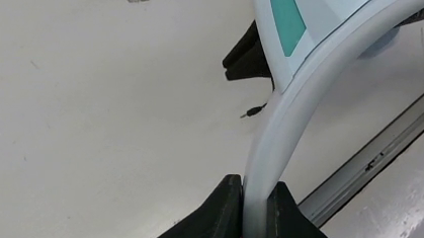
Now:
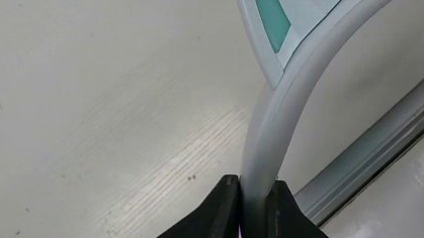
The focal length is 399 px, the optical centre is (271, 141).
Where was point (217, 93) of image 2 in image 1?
[201, 158]
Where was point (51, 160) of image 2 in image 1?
[61, 203]
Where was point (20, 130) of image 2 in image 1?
[39, 178]
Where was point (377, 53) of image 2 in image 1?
[320, 135]
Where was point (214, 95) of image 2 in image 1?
[199, 159]
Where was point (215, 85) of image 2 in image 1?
[200, 152]
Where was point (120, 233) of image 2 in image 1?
out of view
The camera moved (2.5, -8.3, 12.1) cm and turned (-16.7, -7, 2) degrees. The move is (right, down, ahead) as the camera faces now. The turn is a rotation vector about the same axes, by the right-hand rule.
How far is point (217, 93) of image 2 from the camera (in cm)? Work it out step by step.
Same point in image 1: (201, 158)
Lens distortion: small
Without the rotation = (201, 158) rotated by (16.7, 7, -2) degrees = (248, 42)
Shift in y = 42 - 93 = -51 px
Pixels from centre = 42 - 141 = -99 px
Depth = (focal length × move down - pixels from centre × move ahead) / shift = (399 × (-8.3) - (-99) × 12.1) / (-51) = (-3311.7 - (-1197.9)) / (-51) = -2113.8 / (-51) = 41.4 cm
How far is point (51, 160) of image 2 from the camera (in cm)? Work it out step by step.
Same point in image 1: (61, 203)
Lens distortion: small
Without the rotation = (61, 203) rotated by (16.7, 7, -2) degrees = (121, 92)
Shift in x = 121 - 51 = 70 px
Pixels from centre = 121 - 271 = -150 px
Depth = (focal length × move right - pixels from centre × move ahead) / shift = (399 × 2.5 - (-150) × 12.1) / 70 = (997.5 - (-1815)) / 70 = 2812.5 / 70 = 40.2 cm
